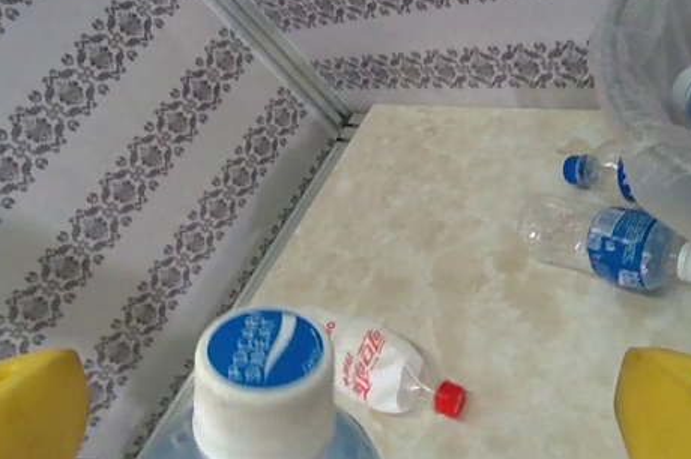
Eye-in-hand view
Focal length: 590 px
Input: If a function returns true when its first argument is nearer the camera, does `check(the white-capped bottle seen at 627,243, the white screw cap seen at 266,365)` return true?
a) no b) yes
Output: a)
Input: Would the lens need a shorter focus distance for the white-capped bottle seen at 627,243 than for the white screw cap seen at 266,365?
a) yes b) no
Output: b)
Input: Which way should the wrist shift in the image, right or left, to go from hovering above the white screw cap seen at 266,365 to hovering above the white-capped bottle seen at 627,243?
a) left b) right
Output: b)
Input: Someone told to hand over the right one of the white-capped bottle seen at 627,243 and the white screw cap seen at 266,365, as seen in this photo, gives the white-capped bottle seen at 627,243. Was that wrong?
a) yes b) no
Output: b)
